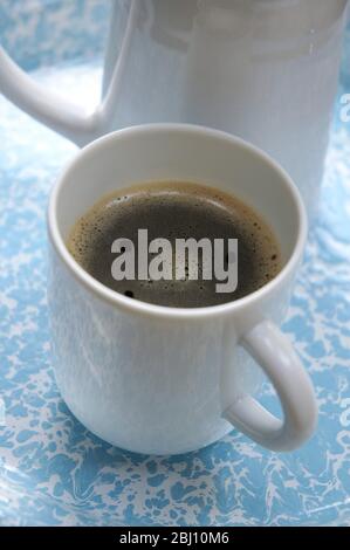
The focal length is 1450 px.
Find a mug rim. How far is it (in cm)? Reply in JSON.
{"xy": [157, 308], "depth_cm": 43.3}
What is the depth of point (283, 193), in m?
0.484
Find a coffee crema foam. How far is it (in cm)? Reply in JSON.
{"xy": [177, 224], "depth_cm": 51.0}
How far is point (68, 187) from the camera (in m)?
0.475
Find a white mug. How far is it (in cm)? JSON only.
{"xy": [165, 344], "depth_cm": 43.8}
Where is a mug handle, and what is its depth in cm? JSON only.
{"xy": [285, 389], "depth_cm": 43.6}
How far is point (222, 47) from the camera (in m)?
0.492
